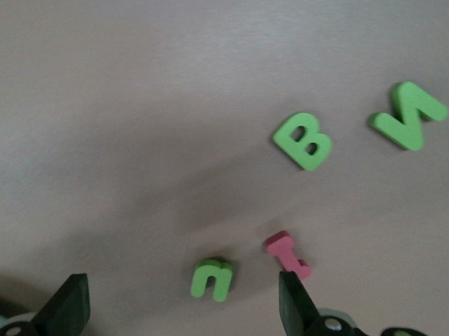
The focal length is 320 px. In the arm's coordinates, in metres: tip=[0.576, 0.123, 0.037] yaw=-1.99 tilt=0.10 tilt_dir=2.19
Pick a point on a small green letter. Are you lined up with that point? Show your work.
Small green letter: at (308, 160)
Where the gripper would land: (191, 239)
Offset right in the image ≈ 0.069 m
Offset up in the image ≈ 0.053 m
Image right, in the arm's axes = (cos(yaw), sin(yaw)) = (cos(-1.99), sin(-1.99)) = (-0.407, -0.913)
Image up, in the arm's axes = (-sin(yaw), cos(yaw)) = (0.913, -0.407)
Move = offset right × image right + offset up × image up = 0.069 × (-0.407, -0.913) + 0.053 × (0.913, -0.407) = (0.020, -0.085) m
New position = tip + move = (0.576, 0.123) + (0.020, -0.085) = (0.596, 0.038) m
Distance to move = √(0.020² + (-0.085)²) = 0.087 m
Lined up (within 0.02 m)? 0.087 ≥ 0.02, so no
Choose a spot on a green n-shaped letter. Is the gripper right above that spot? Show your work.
Green n-shaped letter: at (413, 103)
Where the gripper would land: (191, 239)
Offset right in the image ≈ 0.125 m
Offset up in the image ≈ 0.085 m
Image right, in the arm's axes = (cos(yaw), sin(yaw)) = (cos(-1.99), sin(-1.99)) = (-0.407, -0.913)
Image up, in the arm's axes = (-sin(yaw), cos(yaw)) = (0.913, -0.407)
Move = offset right × image right + offset up × image up = 0.125 × (-0.407, -0.913) + 0.085 × (0.913, -0.407) = (0.027, -0.149) m
New position = tip + move = (0.576, 0.123) + (0.027, -0.149) = (0.603, -0.026) m
Distance to move = √(0.027² + (-0.149)²) = 0.151 m
Lined up (within 0.02 m)? 0.151 ≥ 0.02, so no
